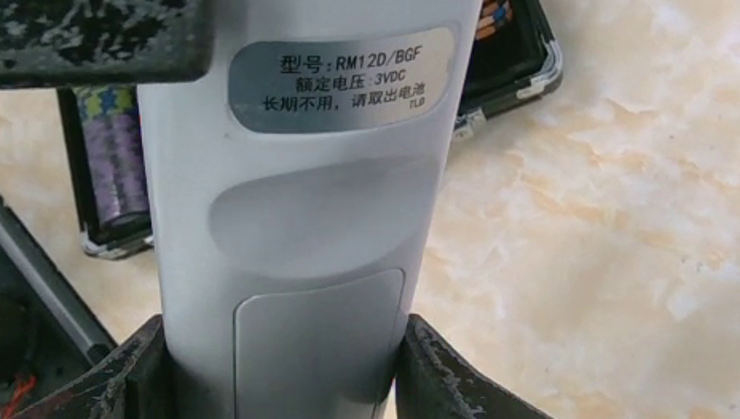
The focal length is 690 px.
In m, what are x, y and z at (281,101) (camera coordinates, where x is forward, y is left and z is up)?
(0.081, 0.011, 0.013)

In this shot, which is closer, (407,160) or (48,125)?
(407,160)

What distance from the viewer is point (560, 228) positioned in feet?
1.232

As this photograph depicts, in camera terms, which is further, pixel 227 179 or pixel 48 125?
pixel 48 125

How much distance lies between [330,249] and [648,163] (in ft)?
1.024

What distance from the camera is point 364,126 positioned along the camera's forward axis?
86mm

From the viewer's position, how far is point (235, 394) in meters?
0.111

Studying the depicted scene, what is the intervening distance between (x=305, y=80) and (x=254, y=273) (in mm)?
30

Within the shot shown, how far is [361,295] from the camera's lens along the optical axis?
0.106 meters

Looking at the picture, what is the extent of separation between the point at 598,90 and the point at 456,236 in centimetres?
10.9

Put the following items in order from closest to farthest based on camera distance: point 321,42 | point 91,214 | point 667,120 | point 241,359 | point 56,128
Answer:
point 321,42, point 241,359, point 667,120, point 91,214, point 56,128

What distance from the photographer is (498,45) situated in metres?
0.373

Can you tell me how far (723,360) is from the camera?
342 millimetres

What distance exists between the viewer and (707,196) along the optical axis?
1.178 ft

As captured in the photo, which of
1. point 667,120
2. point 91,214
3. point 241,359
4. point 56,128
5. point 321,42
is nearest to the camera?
point 321,42

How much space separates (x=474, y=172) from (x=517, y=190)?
2.6cm

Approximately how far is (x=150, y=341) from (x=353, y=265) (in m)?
0.043

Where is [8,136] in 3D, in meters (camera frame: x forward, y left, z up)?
(0.499, 0.273, 0.056)

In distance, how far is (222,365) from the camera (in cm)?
10.7

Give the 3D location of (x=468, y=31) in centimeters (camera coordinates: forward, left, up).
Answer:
(8.8, -1.2, 2.2)

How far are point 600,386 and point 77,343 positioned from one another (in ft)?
1.058

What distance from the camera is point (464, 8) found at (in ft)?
0.277

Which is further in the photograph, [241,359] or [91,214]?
[91,214]
